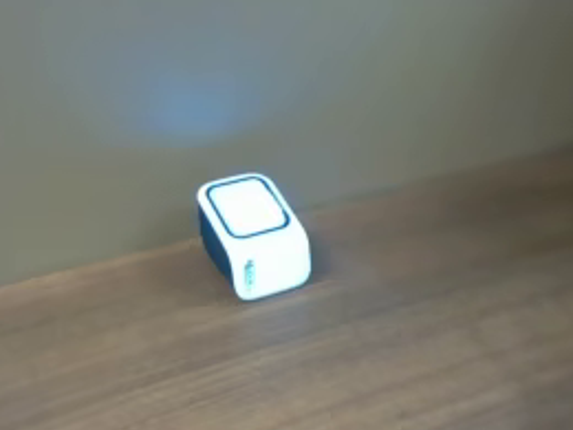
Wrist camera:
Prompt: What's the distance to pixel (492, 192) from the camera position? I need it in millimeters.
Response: 946 mm

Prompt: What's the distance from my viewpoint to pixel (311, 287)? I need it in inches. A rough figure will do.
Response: 30 in

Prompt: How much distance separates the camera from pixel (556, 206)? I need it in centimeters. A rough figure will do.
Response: 91 cm

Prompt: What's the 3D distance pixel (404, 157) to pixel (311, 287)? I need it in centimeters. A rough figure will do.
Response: 28 cm

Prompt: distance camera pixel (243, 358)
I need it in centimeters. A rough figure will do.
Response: 65 cm

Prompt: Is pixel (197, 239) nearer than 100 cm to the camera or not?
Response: Yes

